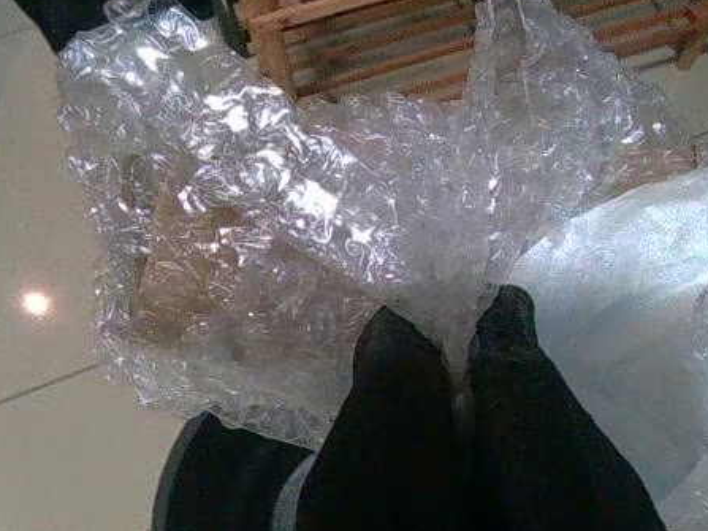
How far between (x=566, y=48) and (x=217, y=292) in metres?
0.078

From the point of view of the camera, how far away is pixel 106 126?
0.122 m

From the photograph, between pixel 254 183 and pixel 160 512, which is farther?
pixel 160 512

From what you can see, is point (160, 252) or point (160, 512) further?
point (160, 512)

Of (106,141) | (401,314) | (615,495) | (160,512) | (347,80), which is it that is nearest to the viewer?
(615,495)

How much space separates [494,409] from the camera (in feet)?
0.229

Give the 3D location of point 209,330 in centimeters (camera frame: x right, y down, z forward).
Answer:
(-2.7, 1.2, 12.0)

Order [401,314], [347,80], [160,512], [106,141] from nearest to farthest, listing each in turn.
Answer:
[401,314], [106,141], [160,512], [347,80]

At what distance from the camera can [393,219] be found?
0.102m

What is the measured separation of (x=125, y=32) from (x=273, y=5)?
0.486 meters

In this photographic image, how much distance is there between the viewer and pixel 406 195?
103 mm

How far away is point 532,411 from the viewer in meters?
0.067

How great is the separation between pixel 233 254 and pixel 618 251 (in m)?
0.070

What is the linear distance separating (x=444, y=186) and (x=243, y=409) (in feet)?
0.189

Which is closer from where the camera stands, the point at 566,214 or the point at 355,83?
the point at 566,214

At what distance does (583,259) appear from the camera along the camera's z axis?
4.46 inches

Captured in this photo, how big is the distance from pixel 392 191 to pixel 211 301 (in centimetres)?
4.0

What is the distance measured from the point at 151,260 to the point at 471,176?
0.061 metres

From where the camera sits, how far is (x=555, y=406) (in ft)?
0.224

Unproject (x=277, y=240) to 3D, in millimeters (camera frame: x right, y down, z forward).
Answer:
(-13, -4, 112)

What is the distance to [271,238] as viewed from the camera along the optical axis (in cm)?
11.2

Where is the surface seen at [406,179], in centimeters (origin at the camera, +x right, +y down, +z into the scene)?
(0.8, -1.4, 10.4)

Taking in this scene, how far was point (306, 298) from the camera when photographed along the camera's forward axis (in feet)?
0.368
